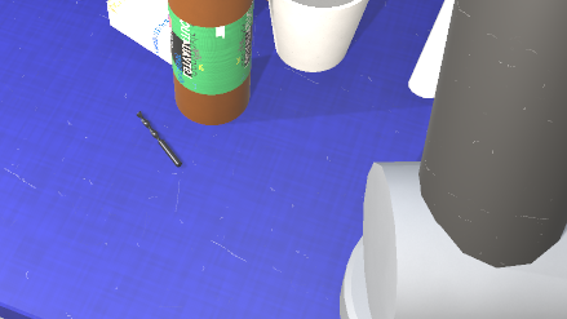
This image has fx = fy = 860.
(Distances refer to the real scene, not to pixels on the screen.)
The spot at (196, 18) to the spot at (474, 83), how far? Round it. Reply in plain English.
Measured in 3D, the distance from the spot at (196, 18) to the spot at (474, 83) is 23 centimetres.

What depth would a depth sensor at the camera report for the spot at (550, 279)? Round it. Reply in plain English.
The image puts the spot at (550, 279) at a depth of 47 centimetres.

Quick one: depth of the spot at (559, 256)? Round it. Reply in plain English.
In camera coordinates, the spot at (559, 256) has a depth of 47 centimetres.

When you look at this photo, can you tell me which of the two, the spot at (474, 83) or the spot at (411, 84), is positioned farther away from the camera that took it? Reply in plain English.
Given the spot at (474, 83) and the spot at (411, 84), the farther one from the lens is the spot at (411, 84).

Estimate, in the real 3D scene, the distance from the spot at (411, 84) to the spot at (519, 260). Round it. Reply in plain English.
Taking depth into account, the spot at (411, 84) and the spot at (519, 260) are 25 centimetres apart.

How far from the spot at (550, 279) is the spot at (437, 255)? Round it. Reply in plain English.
The spot at (437, 255) and the spot at (550, 279) are 6 centimetres apart.

